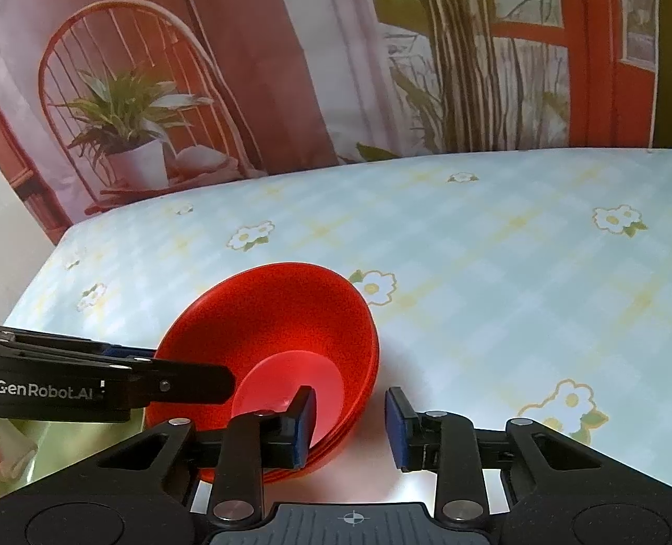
nearest pick (pixel (450, 349), pixel (54, 229)): pixel (450, 349)
far object pixel (512, 159) vs pixel (238, 468): pixel (512, 159)
estimated depth of pixel (209, 42) (inches): 15.6
pixel (443, 292) depth estimate (inches): 9.4
